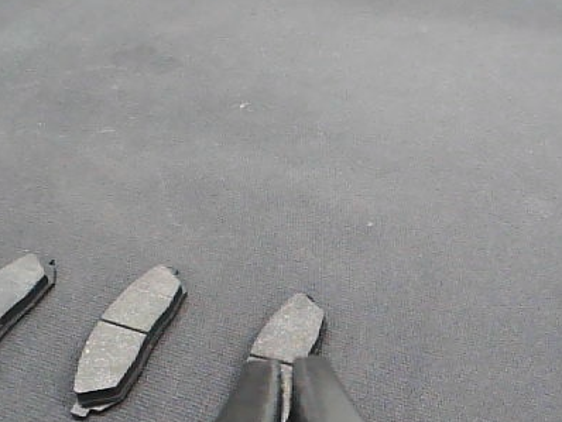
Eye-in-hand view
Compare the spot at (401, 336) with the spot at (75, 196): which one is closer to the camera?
That would be the spot at (401, 336).
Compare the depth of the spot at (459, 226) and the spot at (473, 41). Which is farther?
The spot at (473, 41) is the farther one.
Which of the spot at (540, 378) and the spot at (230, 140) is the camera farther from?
The spot at (230, 140) sits farther back.
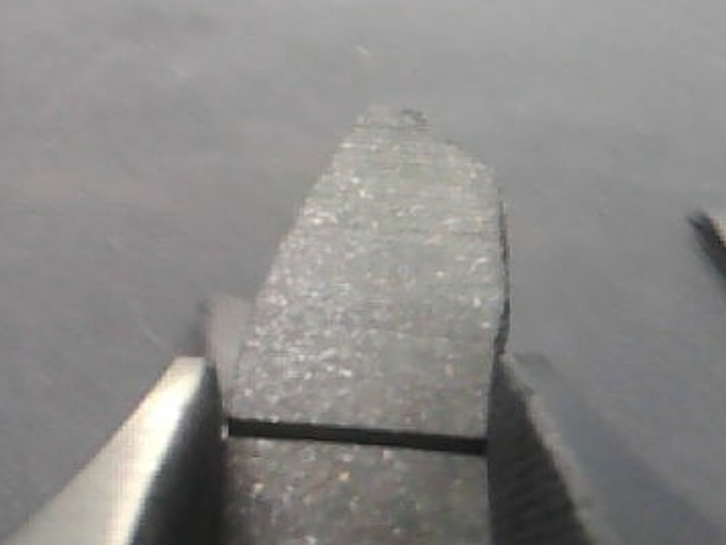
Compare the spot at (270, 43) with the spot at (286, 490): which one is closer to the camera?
That would be the spot at (286, 490).
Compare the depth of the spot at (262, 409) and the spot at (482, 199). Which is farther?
The spot at (482, 199) is the farther one.
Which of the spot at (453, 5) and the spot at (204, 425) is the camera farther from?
The spot at (453, 5) sits farther back.
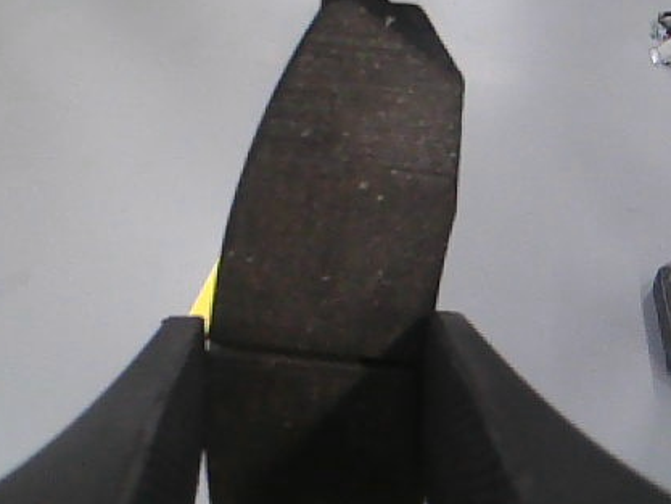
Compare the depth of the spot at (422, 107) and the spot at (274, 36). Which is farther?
The spot at (274, 36) is the farther one.
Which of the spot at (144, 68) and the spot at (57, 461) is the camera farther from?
The spot at (144, 68) sits farther back.
